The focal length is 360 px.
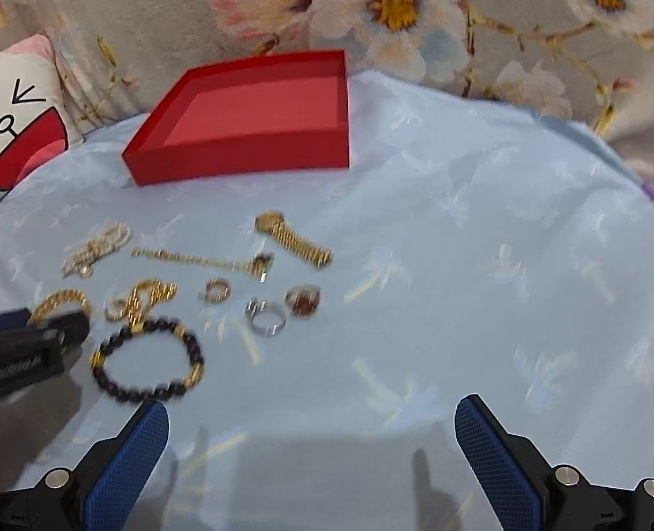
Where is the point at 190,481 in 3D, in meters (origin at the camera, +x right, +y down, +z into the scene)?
(-0.057, 0.089, 0.121)

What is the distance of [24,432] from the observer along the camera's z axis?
127 mm

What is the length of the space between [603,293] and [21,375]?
34.2 centimetres

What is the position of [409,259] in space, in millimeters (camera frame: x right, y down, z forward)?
(55, -4, 233)

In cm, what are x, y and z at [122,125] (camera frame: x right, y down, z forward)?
(-35.3, -25.7, 52.0)

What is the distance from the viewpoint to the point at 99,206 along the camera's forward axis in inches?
13.03

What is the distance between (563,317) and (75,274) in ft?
1.173

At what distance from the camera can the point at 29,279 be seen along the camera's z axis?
23.6cm

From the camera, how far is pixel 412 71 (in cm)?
45.4

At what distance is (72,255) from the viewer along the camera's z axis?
0.851ft

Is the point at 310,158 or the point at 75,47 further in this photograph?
the point at 75,47

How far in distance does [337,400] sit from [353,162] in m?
0.260

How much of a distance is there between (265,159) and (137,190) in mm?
151

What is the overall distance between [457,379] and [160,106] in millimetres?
459

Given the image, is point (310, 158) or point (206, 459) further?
point (310, 158)

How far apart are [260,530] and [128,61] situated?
0.673 meters

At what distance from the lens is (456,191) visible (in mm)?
296

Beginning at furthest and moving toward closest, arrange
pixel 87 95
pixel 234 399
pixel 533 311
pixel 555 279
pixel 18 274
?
1. pixel 87 95
2. pixel 18 274
3. pixel 555 279
4. pixel 533 311
5. pixel 234 399

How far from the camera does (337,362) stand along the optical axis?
17.1 centimetres

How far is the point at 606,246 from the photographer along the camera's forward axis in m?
0.248

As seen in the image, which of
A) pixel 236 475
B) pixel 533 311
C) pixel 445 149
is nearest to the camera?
pixel 236 475

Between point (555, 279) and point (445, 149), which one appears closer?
point (555, 279)

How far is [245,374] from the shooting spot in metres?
0.166
